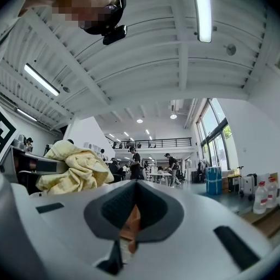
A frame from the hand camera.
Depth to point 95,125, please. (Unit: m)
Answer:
approx. 4.202 metres
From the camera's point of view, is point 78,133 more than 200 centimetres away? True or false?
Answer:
true
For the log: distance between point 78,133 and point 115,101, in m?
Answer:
approx. 2.494 metres
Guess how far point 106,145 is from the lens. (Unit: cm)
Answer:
approx. 516.8 centimetres
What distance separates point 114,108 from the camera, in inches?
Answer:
approx. 79.9 inches
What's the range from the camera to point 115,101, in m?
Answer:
approx. 1.984 metres
